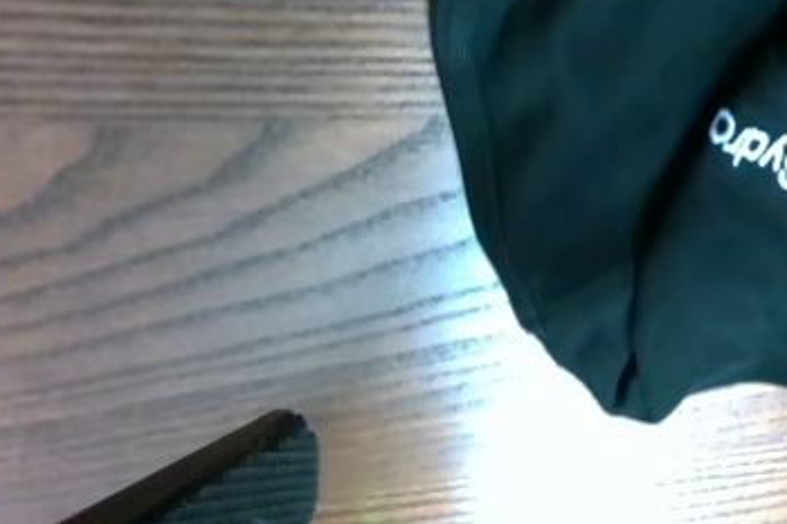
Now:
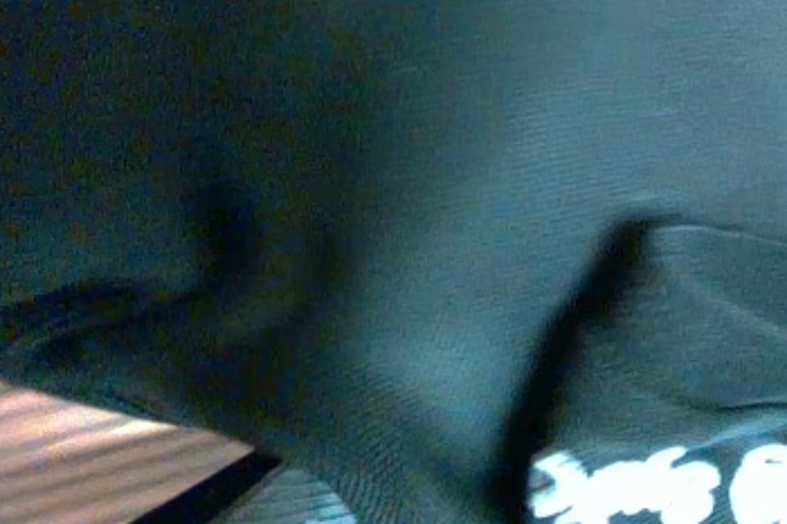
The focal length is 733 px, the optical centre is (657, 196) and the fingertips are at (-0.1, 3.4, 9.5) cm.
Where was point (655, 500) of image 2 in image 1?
[774, 164]
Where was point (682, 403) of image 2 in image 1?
out of view
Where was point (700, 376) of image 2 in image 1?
out of view
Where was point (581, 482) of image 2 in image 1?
[735, 131]
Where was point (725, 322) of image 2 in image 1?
out of view
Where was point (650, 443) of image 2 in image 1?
[780, 122]
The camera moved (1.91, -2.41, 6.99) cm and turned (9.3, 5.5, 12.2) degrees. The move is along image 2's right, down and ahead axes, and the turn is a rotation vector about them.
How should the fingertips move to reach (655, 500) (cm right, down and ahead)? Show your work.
In image 1: (774, 164)
Lens distortion: small
Without the rotation = (774, 164) rotated by (-9.3, -5.5, -12.2) degrees = (707, 266)
Disparity in y = 266 − 500 = -234 px
Pixels from centre = 266 − 196 = 70 px
Depth = (focal length × move down − pixels from centre × move ahead) / disparity = (733 × (-2.41) − 70 × 6.99) / (-234) = (-1766.53 − 489.3) / (-234) = -2255.83 / (-234) = 9.6 cm
Right of the camera = (x − centre x) × depth / focal length = (655 − 657) × 9.6 / 733 = 0.0 cm
Down from the camera = (y − centre y) × depth / focal length = (500 − 196) × 9.6 / 733 = 4.0 cm
From the fingertips = (right, down, depth) − fingertips = (0.0, 4.0, 9.6) − (-0.1, 3.4, 9.5) = (0.1, 0.6, 0.1) cm
Between the fingers? yes
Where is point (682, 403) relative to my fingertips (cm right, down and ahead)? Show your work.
In image 1: out of view, so can't triangulate
Depth by eye ≈ 10.4 cm
Right of the camera = (x − centre x) × depth / focal length = (682 − 657) × 10.4 / 733 = 0.4 cm
Down from the camera = (y − centre y) × depth / focal length = (403 − 196) × 10.4 / 733 = 2.9 cm
From the fingertips = (right, down, depth) − fingertips = (0.4, 2.9, 10.4) − (-0.1, 3.4, 9.5) = (0.5, -0.5, 0.9) cm
Between the fingers? maybe
